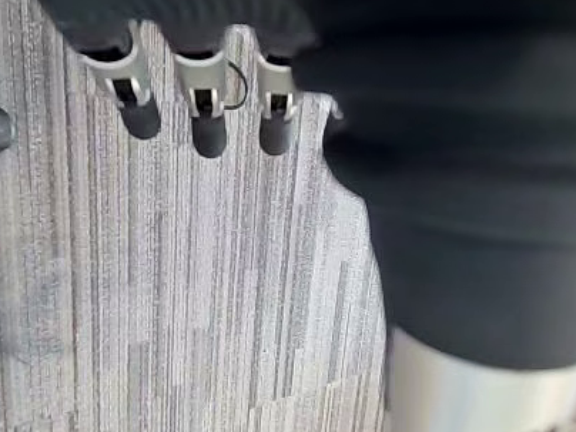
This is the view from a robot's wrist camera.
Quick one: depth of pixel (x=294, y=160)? 79.0cm
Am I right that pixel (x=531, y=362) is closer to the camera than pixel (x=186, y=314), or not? yes
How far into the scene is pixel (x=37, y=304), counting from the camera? 60.5cm
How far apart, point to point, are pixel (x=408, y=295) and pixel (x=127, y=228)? 63.9cm
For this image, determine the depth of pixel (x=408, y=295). 7.2cm
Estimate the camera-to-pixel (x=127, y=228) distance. 65.2cm
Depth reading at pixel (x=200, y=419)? 79.2cm
